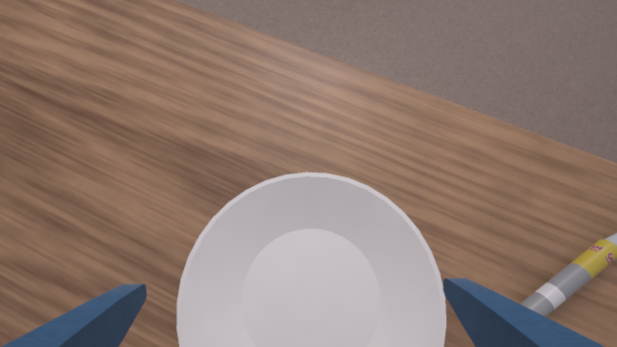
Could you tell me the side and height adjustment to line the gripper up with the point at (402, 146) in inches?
3.2 in right, 1.3 in up.
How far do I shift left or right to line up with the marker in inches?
6.9 in right.
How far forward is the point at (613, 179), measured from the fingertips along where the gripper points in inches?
Approx. 4.8 in.
